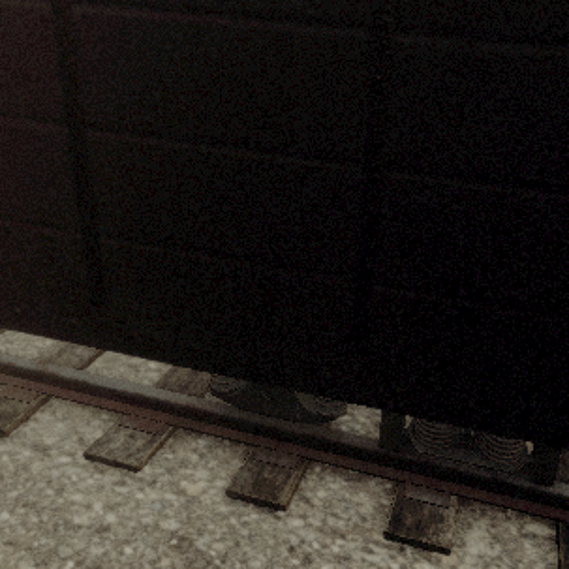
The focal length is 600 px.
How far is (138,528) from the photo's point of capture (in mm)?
3772

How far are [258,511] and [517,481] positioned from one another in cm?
157

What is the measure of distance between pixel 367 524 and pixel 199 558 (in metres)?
0.95

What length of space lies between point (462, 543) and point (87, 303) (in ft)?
8.09

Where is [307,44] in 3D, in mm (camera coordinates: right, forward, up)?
(96, 2199, 906)

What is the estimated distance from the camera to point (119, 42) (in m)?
2.49

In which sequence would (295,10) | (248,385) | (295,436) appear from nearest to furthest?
(295,10)
(248,385)
(295,436)

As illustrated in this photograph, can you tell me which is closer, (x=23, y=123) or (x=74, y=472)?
(x=23, y=123)

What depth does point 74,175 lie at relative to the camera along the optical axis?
2.82 meters

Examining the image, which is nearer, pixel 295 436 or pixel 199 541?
pixel 199 541

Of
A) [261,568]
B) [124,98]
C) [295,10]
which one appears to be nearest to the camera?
[295,10]

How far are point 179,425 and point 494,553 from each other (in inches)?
86.5

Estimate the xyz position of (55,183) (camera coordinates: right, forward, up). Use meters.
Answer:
(-1.02, 2.93, 0.48)

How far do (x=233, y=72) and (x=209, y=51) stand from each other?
0.12 m

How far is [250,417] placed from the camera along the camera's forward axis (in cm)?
416

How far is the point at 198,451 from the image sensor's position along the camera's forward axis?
424 cm

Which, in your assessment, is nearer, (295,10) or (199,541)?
(295,10)

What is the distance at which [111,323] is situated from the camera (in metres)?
3.19

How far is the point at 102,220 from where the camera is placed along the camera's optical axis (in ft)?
9.60

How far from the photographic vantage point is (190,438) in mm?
4352

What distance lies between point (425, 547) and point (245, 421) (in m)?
1.39

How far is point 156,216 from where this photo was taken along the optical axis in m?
2.80

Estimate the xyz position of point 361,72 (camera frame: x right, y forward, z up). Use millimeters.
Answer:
(297, 2166, 796)
